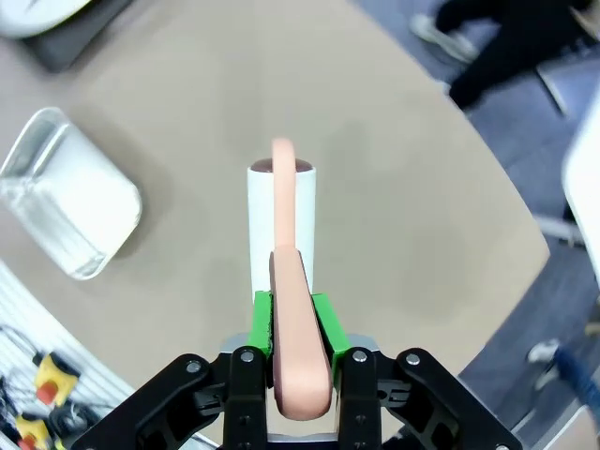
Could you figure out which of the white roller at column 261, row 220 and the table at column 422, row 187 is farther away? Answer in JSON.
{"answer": "table"}
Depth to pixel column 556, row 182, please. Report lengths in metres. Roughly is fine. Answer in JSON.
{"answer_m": 1.44}
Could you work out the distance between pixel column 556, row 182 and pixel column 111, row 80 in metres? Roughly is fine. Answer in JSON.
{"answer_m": 1.93}
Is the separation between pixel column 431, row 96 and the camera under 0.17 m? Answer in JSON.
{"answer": false}
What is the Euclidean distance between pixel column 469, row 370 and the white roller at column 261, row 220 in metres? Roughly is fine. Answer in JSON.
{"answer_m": 1.83}
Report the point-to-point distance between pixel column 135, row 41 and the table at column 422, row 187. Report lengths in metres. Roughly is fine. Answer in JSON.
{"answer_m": 0.41}
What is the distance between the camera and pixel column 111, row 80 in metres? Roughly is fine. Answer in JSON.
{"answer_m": 0.34}
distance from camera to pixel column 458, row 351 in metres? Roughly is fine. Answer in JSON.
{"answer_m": 0.47}
